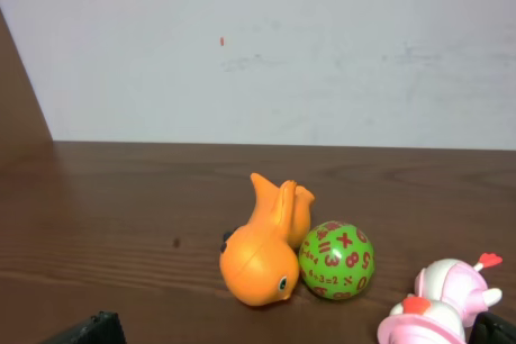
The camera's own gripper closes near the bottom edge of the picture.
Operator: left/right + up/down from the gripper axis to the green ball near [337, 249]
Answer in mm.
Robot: Move the gripper 39 millimeters right and 92 millimeters down.
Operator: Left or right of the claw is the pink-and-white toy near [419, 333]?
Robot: The pink-and-white toy near [419, 333]? right.
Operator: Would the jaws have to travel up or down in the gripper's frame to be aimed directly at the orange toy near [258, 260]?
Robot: You'd move down.
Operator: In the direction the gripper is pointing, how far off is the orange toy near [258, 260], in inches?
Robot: It's 6.8 inches.
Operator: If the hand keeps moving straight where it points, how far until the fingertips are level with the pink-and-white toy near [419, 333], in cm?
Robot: 11.1 centimeters or so.
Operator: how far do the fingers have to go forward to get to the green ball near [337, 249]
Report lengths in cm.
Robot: About 17.9 centimeters along the axis.
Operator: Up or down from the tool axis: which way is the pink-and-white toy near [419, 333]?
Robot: It's down.
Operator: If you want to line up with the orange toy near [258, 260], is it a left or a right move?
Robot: It's left for the orange toy near [258, 260].
